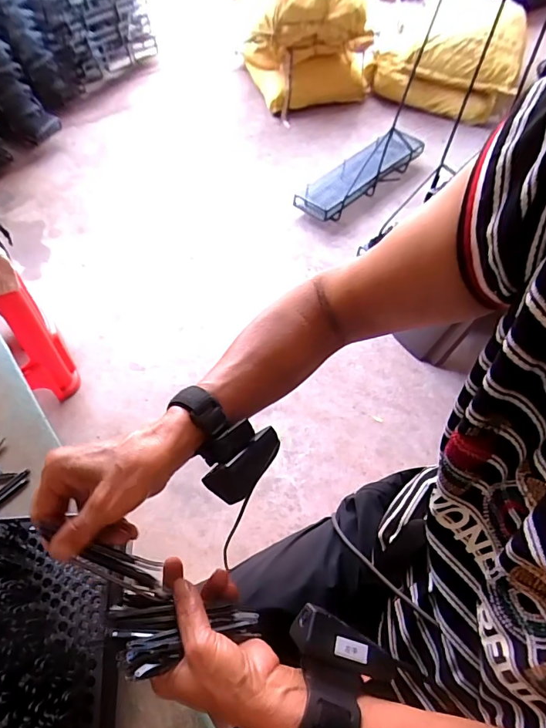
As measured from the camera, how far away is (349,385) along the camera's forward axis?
125.5 centimetres

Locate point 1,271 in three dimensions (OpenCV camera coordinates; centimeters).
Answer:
(-57.0, -17.8, 90.4)

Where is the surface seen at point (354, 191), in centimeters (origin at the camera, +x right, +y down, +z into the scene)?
(26.2, -55.1, 177.6)

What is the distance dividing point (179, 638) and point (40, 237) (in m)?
1.581

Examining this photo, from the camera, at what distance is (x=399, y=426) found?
123.6cm

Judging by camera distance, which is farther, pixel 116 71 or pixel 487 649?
pixel 116 71

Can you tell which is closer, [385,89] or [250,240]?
[250,240]

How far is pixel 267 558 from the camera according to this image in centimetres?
48.2

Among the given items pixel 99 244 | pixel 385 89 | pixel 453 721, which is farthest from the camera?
pixel 385 89

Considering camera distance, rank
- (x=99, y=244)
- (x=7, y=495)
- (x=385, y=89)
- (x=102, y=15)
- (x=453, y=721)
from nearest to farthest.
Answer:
(x=453, y=721), (x=7, y=495), (x=99, y=244), (x=102, y=15), (x=385, y=89)

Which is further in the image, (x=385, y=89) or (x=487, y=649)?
(x=385, y=89)

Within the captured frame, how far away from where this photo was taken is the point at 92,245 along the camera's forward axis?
154.0cm

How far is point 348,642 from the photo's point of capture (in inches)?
10.68

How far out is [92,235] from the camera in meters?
1.578

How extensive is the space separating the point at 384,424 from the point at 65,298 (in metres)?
1.039

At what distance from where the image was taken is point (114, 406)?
3.883 feet

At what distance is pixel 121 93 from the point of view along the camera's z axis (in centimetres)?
198.9

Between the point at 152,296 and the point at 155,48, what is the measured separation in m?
1.227

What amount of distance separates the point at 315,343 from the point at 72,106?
6.180 feet

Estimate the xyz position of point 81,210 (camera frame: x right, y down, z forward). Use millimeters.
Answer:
(-686, -503, 1617)

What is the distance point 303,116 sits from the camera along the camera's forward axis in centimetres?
214.3

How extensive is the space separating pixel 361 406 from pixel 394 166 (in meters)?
1.075

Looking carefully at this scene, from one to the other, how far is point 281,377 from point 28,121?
5.730 ft
